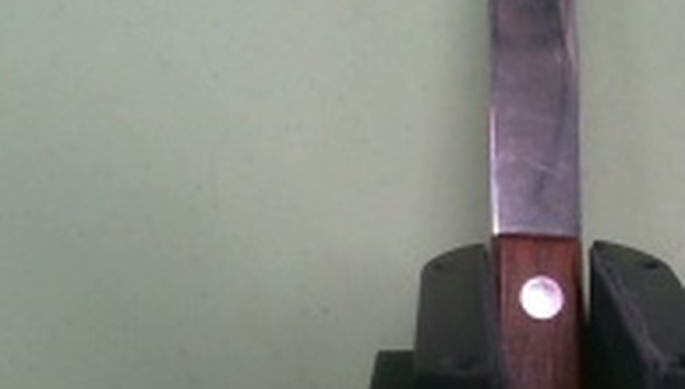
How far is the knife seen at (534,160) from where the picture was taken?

Looks like 99 mm.

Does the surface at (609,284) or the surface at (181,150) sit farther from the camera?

It would be the surface at (181,150).

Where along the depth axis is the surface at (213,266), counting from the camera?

Maybe 141 mm.

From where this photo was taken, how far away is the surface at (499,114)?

About 103 mm from the camera.

